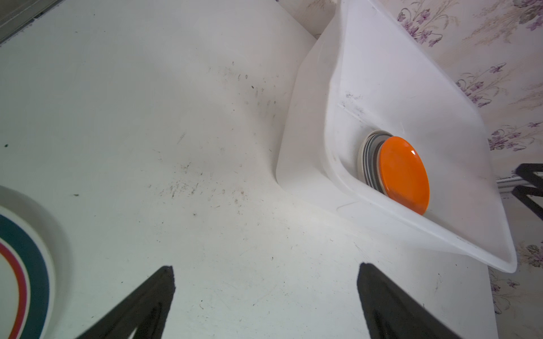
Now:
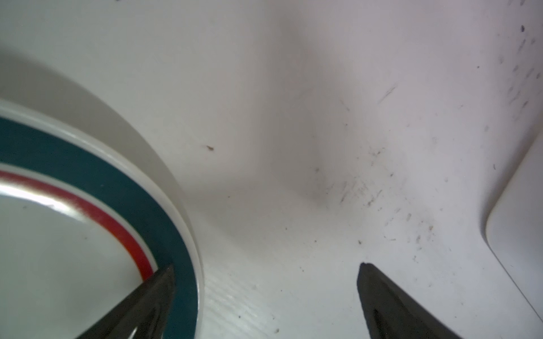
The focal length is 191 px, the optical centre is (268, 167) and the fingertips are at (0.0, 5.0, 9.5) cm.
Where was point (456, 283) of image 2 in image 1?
[277, 217]
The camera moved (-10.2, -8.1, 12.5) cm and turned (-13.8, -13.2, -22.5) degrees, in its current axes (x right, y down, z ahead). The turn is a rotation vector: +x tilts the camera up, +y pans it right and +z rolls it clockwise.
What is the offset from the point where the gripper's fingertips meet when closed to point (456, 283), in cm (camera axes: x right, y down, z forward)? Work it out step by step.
In image 1: (277, 217)
Lens distortion: small
With the camera's turn undone = (277, 217) rotated by (13.8, 13.2, 22.5) degrees = (309, 180)
Disparity in x = 309 - 456 = -147 px
Pixels from centre = 309 - 268 = 41 px
Depth = (focal length * move right - pixels from centre * move ahead) / disparity = (191 * (-10.2) - 41 * 12.5) / (-147) = (-1948.2 - 512.5) / (-147) = -2460.7 / (-147) = 16.7 cm
Right of the camera ~ 16.6 cm
Down from the camera ~ 9.6 cm
Offset = (right, down, depth) - fingertips = (16.6, 9.6, 16.7) - (0.0, 5.0, 9.5) = (16.6, 4.6, 7.2) cm
Would closing now pinch that exact spot? no
